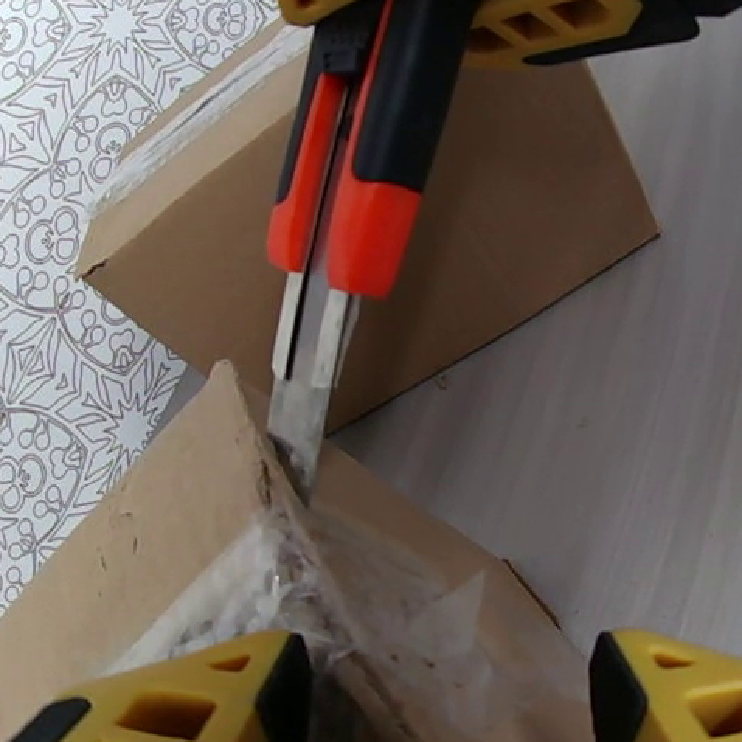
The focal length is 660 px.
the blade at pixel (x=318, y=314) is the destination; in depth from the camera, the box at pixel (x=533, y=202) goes closer
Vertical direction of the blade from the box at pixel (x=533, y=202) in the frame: down
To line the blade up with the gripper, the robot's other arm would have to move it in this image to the right.
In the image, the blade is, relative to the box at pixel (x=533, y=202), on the left.
